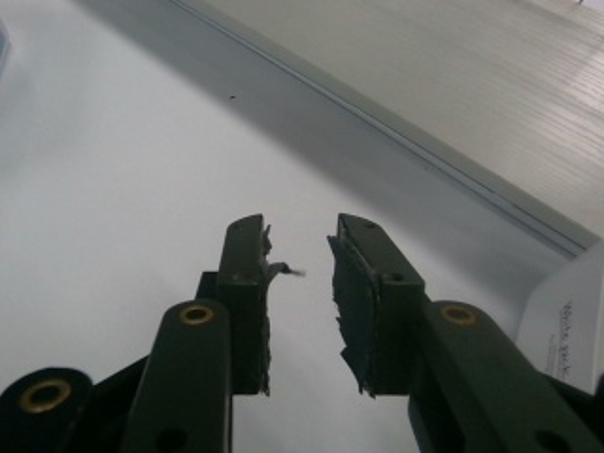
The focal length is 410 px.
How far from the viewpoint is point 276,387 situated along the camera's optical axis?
148 millimetres

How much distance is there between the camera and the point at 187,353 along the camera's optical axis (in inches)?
2.39

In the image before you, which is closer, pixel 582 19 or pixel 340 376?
pixel 340 376

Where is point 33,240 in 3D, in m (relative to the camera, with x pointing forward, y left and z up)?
(0.165, 0.115, -0.006)

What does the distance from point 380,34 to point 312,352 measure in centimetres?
17.3

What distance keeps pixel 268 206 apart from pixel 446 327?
124mm

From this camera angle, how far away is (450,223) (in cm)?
19.0

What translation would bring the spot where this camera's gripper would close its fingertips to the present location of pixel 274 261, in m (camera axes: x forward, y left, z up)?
(0.060, 0.010, -0.008)

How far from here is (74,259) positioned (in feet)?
0.54

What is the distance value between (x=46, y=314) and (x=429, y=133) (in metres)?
0.18

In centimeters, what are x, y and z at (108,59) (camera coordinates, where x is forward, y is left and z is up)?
(22.3, 11.0, 9.5)

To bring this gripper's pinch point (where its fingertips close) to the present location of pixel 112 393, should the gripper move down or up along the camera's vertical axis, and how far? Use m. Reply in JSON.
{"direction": "down", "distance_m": 0.019}

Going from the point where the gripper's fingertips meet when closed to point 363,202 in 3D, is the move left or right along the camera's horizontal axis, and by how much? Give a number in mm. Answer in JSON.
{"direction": "right", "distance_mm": 29}

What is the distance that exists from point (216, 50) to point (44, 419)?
0.23 m

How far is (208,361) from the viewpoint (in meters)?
0.06

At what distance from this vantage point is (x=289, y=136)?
0.21 metres

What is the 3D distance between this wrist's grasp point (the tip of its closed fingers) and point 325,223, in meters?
0.07

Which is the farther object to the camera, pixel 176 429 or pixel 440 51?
pixel 440 51

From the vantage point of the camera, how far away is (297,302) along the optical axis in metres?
0.16

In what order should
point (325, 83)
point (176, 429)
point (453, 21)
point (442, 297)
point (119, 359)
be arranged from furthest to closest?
1. point (453, 21)
2. point (325, 83)
3. point (442, 297)
4. point (119, 359)
5. point (176, 429)

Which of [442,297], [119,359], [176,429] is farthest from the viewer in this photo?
[442,297]

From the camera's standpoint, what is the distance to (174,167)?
0.19 metres

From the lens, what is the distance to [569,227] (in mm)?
179

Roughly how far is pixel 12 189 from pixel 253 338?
0.16m

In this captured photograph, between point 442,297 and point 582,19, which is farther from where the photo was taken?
point 582,19

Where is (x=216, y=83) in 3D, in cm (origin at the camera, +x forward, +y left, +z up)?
(22.1, 4.7, 7.8)

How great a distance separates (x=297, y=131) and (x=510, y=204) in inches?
4.10
